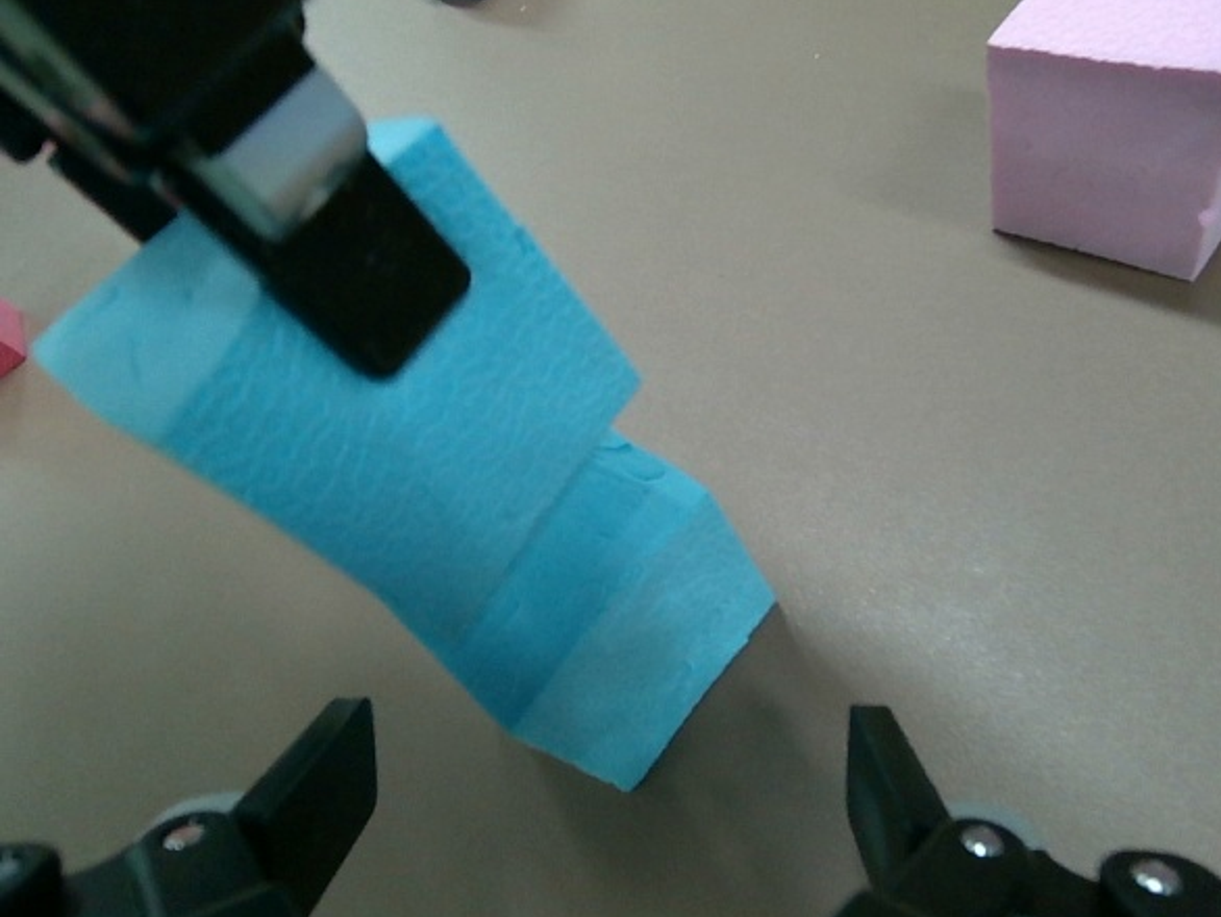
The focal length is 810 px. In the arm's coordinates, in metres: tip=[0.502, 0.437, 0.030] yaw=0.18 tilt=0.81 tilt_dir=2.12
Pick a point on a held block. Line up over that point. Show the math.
Held block: at (357, 415)
Spot straight below the gripper: (686, 767)
Error right in the picture ~ -0.004 m
Error up in the picture ~ 0.021 m
Picture right, in the arm's axes = (cos(yaw), sin(yaw)) = (cos(0.18), sin(0.18)) = (0.984, 0.179)
Picture up, in the arm's axes = (-sin(yaw), cos(yaw)) = (-0.179, 0.984)
Move = error right * picture right + error up * picture up = -0.004 * (0.984, 0.179) + 0.021 * (-0.179, 0.984) = (-0.008, 0.020) m
Goal = tip + move = (0.502, 0.437) + (-0.008, 0.020) = (0.494, 0.457) m
Distance to move = sqrt((-0.008)**2 + 0.020**2) = 0.022 m
Already lined up (within 0.02 m)? 0.022 >= 0.02, so no
